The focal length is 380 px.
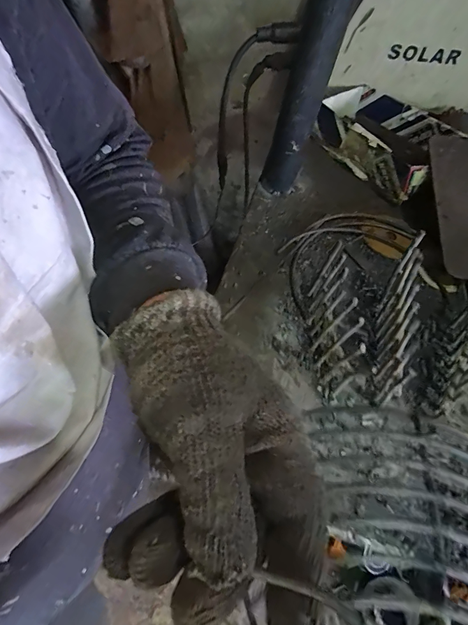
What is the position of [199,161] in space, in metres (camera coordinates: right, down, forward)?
(-0.119, -0.524, 1.255)

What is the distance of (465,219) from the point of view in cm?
51.4

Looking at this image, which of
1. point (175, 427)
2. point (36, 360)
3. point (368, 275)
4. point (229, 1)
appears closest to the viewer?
point (175, 427)

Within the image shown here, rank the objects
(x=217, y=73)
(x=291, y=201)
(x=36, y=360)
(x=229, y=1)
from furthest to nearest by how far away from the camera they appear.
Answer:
(x=217, y=73) > (x=229, y=1) > (x=291, y=201) > (x=36, y=360)

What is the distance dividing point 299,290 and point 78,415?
1.015ft

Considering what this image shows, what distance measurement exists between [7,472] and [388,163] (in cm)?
58.5

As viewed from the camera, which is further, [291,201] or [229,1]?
[229,1]

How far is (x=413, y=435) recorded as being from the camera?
400mm

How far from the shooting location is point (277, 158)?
0.524 metres

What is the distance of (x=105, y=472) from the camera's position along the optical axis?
29.2 cm

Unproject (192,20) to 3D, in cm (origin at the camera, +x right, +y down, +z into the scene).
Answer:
(-10.5, -73.8, 87.9)

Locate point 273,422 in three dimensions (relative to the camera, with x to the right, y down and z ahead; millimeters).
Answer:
(19, 51, 187)

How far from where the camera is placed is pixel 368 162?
0.592m

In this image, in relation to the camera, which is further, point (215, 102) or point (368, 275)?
point (215, 102)

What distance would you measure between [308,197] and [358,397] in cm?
32.0

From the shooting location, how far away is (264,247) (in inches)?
19.81

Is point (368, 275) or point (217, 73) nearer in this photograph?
point (368, 275)

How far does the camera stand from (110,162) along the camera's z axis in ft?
0.938

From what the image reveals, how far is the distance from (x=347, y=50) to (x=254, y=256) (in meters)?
0.445

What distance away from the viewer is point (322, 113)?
607mm

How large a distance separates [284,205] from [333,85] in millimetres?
322

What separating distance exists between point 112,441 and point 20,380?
10.3cm

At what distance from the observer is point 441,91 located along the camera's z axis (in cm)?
66.8
